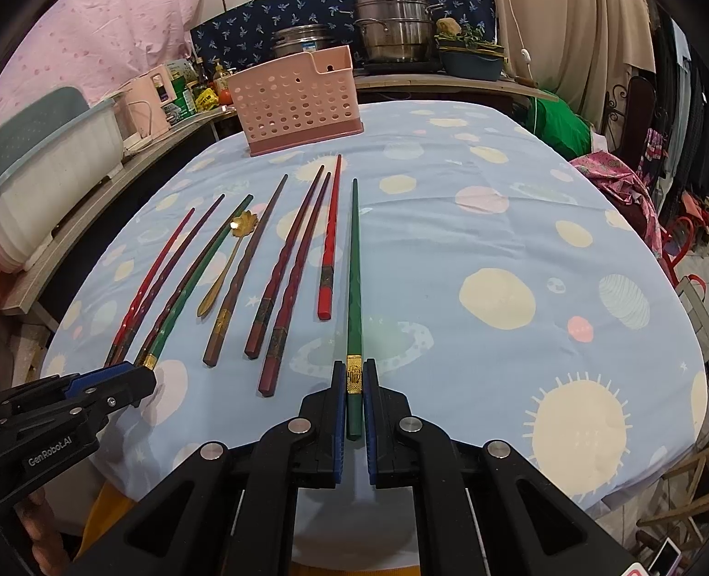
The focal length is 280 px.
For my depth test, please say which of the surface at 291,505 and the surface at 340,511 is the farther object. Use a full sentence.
Seen from the camera, of the surface at 291,505 and the surface at 340,511 the further one is the surface at 340,511.
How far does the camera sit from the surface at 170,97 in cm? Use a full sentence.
The range from the camera to the surface at 170,97 is 61.2 centimetres.
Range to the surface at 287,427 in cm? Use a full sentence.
The z-distance from the camera to the surface at 287,427 is 7.2 centimetres.
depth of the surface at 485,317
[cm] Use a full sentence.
The estimated depth of the surface at 485,317 from the camera is 14.5 centimetres.
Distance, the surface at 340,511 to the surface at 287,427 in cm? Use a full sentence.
The surface at 287,427 lies at a distance from the surface at 340,511 of about 6.0 centimetres.
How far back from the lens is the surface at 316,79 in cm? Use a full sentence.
The distance between the camera and the surface at 316,79 comes out to 31.7 centimetres.
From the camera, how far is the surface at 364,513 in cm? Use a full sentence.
The z-distance from the camera to the surface at 364,513 is 9.0 centimetres.
